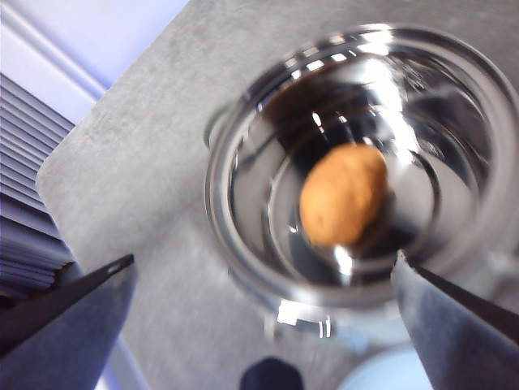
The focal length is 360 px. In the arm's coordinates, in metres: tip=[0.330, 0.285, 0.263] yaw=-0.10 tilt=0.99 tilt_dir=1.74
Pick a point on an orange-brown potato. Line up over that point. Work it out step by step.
Orange-brown potato: at (342, 196)
Where the gripper would land: (364, 360)
Offset right in the picture ≈ 0.013 m, after correcting for the viewing angle (in raw pixels, the point is left of the landing spot)
Offset up in the picture ≈ 0.104 m
Picture right, in the arm's axes = (cos(yaw), sin(yaw)) = (cos(-0.10), sin(-0.10)) = (0.995, -0.100)
Picture up, in the arm's axes = (-sin(yaw), cos(yaw)) = (0.100, 0.995)
Move = offset right × picture right + offset up × picture up = 0.013 × (0.995, -0.100) + 0.104 × (0.100, 0.995) = (0.023, 0.102) m
Goal = tip + move = (0.330, 0.285) + (0.023, 0.102) = (0.353, 0.387) m
Distance to move = √(0.023² + 0.102²) = 0.105 m
Lined up already (within 0.02 m)? 0.105 ≥ 0.02, so no
